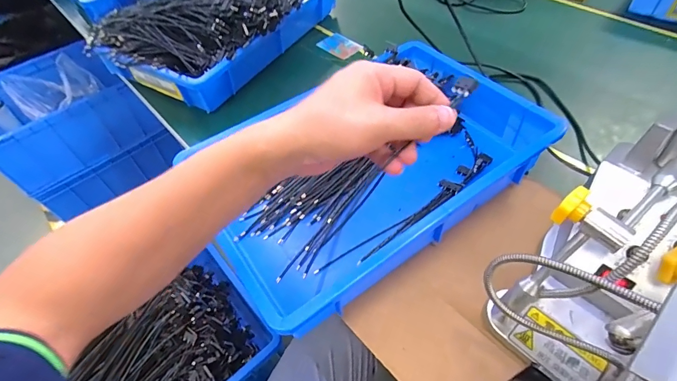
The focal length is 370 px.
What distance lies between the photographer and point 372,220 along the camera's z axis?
495mm

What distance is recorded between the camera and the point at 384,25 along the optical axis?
1211 millimetres

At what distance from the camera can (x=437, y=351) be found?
39.4cm

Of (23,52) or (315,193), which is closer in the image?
(315,193)

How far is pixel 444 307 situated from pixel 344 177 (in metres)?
0.224

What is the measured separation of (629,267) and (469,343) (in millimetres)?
179

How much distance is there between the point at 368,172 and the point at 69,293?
38.1cm

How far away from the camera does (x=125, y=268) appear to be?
0.875 ft

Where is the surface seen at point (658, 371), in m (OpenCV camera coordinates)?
(0.188, 0.106, 0.218)

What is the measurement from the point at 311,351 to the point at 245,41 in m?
0.520

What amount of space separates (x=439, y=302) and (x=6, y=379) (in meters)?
0.369

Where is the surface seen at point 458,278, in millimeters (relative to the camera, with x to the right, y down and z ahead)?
(140, 102, 432)

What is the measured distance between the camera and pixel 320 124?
0.893 feet

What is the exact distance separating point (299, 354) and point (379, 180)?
11.15 inches

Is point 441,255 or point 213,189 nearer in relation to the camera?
point 213,189

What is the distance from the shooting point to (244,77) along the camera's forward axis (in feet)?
2.290

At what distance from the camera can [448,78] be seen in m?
0.579

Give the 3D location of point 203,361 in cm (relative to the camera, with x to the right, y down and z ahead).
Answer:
(-20.1, 25.4, 55.3)

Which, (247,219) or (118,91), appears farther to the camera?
(118,91)

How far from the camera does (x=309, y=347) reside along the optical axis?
0.557m

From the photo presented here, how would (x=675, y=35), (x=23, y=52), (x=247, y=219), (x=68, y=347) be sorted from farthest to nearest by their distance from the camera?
(x=23, y=52), (x=675, y=35), (x=247, y=219), (x=68, y=347)

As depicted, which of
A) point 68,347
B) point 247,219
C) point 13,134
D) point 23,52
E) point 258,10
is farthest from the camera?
point 23,52

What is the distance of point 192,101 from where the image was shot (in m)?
0.651
